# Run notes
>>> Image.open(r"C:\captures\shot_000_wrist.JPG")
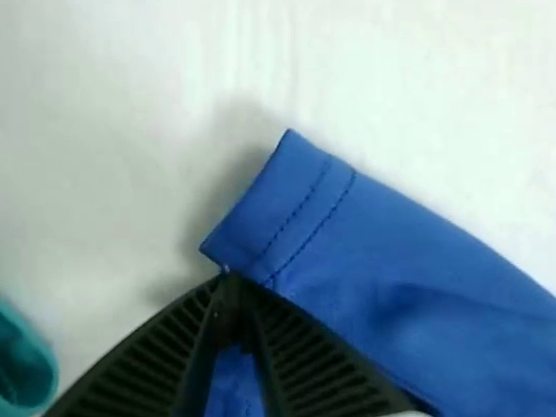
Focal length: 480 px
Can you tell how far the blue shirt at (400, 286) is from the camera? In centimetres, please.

13.0 centimeters

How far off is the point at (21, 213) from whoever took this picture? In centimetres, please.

12.3 centimeters

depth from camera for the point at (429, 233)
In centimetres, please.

12.4 centimeters

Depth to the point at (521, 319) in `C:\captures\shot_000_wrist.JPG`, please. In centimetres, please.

13.2 centimeters

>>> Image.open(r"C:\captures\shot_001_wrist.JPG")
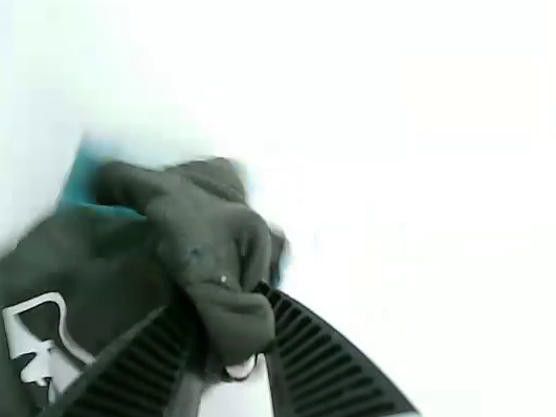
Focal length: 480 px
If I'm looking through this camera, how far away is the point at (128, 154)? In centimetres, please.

31.1 centimeters

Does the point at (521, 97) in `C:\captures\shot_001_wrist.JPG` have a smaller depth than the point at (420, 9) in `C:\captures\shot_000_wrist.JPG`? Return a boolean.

False

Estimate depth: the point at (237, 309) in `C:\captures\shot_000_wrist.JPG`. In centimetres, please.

12.2 centimeters

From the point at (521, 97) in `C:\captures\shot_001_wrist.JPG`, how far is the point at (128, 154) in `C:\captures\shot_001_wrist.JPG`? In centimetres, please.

23.8 centimeters

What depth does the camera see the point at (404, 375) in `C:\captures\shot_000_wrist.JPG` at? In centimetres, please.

13.3 centimeters

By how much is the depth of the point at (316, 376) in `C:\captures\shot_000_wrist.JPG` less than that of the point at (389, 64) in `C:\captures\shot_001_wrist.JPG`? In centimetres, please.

19.2 centimeters

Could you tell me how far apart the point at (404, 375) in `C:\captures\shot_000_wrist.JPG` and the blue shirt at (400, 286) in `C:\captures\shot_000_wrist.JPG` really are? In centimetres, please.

2.6 centimeters

